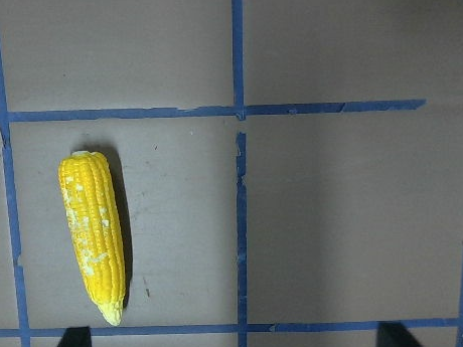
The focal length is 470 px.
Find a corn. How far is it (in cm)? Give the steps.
Location: (85, 174)
Endpoints: (72, 243), (121, 233)
Size in pixels = √((121 − 72)² + (243 − 233)²) = 50 px
True size ≈ 4.7 cm
Distance from the camera = focal length × true size / size in pixels = 470 × 4.7 / 50 = 44.2 cm
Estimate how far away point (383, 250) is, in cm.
49.3
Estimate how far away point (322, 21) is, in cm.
45.0
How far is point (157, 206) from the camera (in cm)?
48.7
